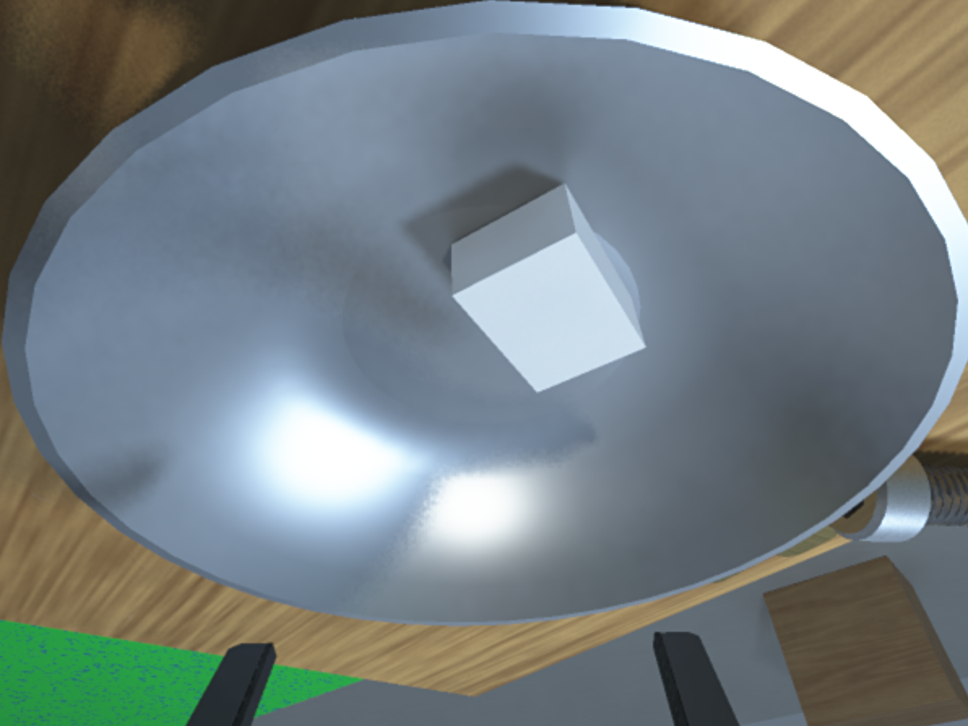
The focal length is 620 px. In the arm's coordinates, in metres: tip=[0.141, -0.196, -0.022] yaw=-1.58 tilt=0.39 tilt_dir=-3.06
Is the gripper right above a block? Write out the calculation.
Block: pixel (546, 291)
Going straight down, the gripper lands at: (458, 380)
Error right in the image ≈ 0.021 m
Error up in the image ≈ 0.044 m
Image right, in the arm's axes = (cos(yaw), sin(yaw)) = (cos(-1.58), sin(-1.58)) = (-0.009, -1.000)
Image up, in the arm's axes = (-sin(yaw), cos(yaw)) = (1.000, -0.009)
Move = error right * image right + error up * image up = 0.021 * (-0.009, -1.000) + 0.044 * (1.000, -0.009) = (0.044, -0.021) m
Goal = tip + move = (0.141, -0.196) + (0.044, -0.021) = (0.185, -0.217) m
Length of the move = sqrt(0.044^2 + (-0.021)^2) = 0.049 m
Lined up (within 0.02 m)? 0.049 >= 0.02, so no
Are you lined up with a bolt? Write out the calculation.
Bolt: pixel (946, 499)
Going straight down, the gripper lands at: (458, 380)
Error right in the image ≈ 0.149 m
Error up in the image ≈ -0.051 m
Image right, in the arm's axes = (cos(yaw), sin(yaw)) = (cos(-1.58), sin(-1.58)) = (-0.009, -1.000)
Image up, in the arm's axes = (-sin(yaw), cos(yaw)) = (1.000, -0.009)
Move = error right * image right + error up * image up = 0.149 * (-0.009, -1.000) + (-0.051) * (1.000, -0.009) = (-0.052, -0.149) m
Goal = tip + move = (0.141, -0.196) + (-0.052, -0.149) = (0.089, -0.345) m
Length of the move = sqrt((-0.052)^2 + (-0.149)^2) = 0.158 m
Lined up (within 0.02 m)? 0.158 >= 0.02, so no
